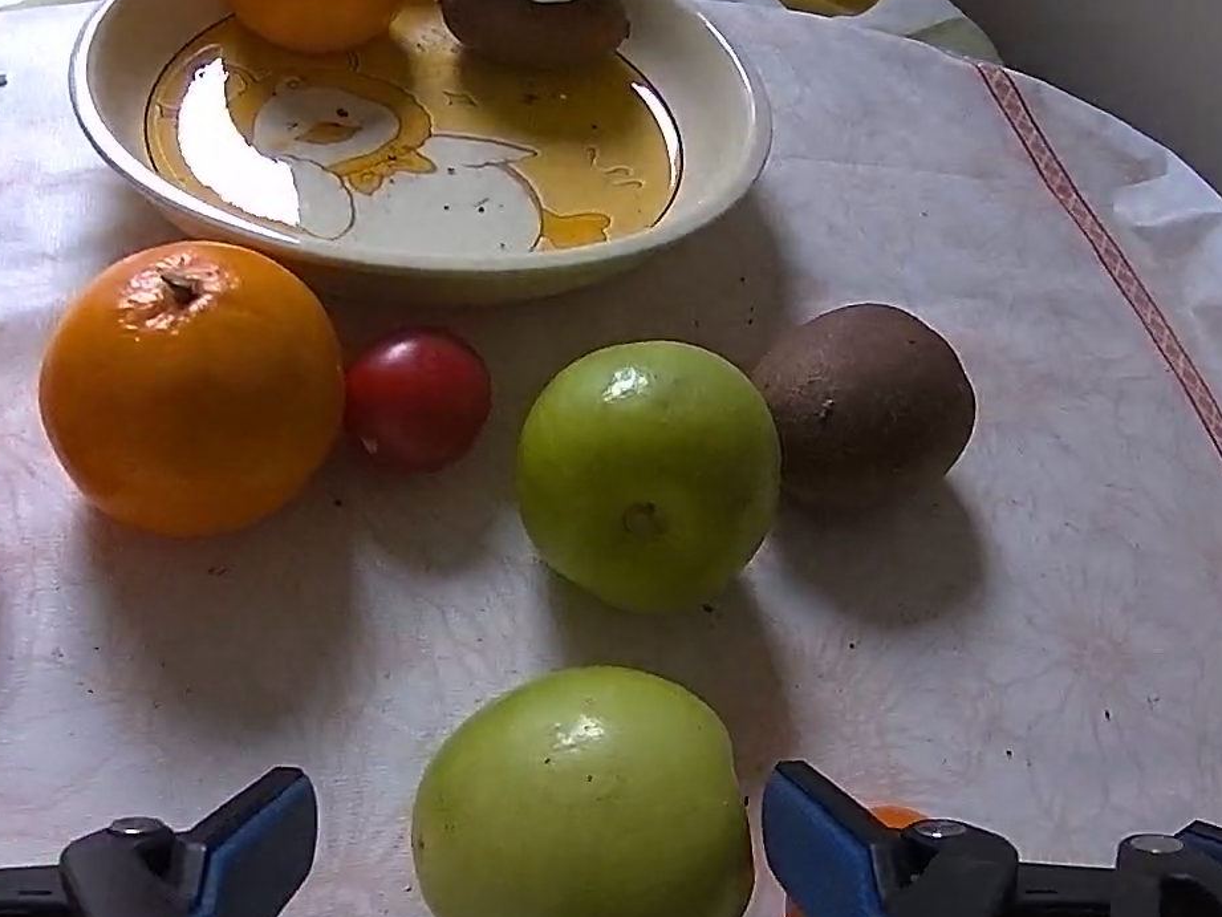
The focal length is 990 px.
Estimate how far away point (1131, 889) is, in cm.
8.3
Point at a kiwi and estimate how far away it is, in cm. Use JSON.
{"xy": [526, 1], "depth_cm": 26.2}
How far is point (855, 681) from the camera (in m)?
0.212
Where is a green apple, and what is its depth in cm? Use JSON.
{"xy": [576, 828], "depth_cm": 12.8}
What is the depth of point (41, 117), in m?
0.253
